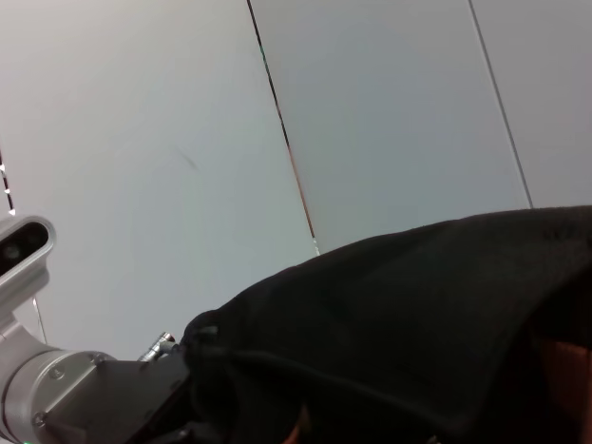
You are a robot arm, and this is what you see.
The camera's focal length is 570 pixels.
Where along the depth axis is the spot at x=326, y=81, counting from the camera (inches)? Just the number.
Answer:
29.8
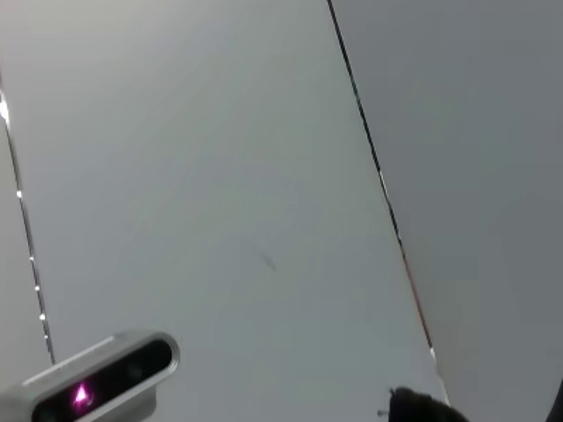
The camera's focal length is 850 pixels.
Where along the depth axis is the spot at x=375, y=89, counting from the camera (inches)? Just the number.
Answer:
37.2
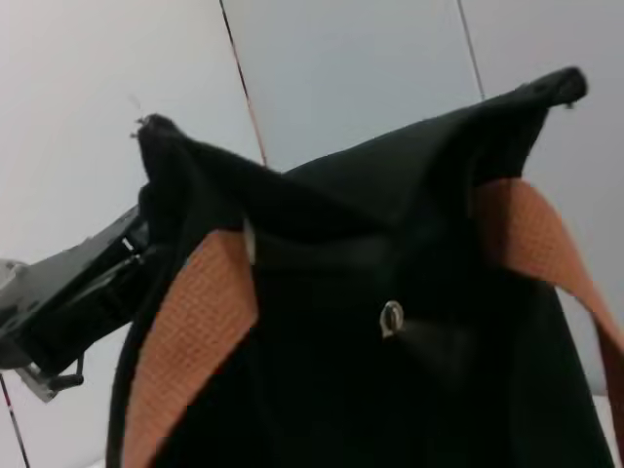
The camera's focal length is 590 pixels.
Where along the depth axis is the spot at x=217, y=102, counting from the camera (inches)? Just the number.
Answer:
32.1
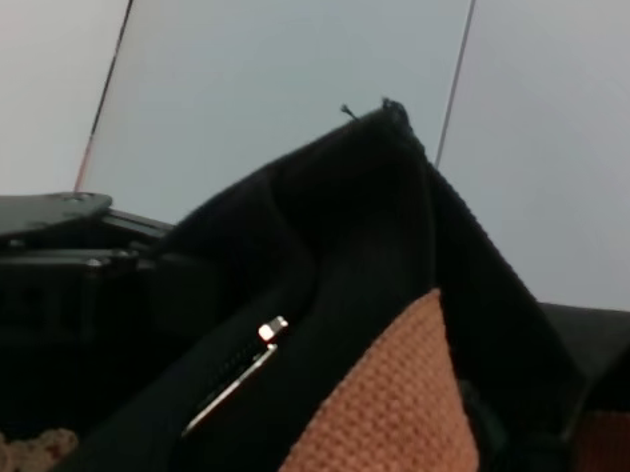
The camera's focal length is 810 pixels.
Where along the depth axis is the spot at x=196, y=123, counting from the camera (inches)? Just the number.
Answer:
27.6
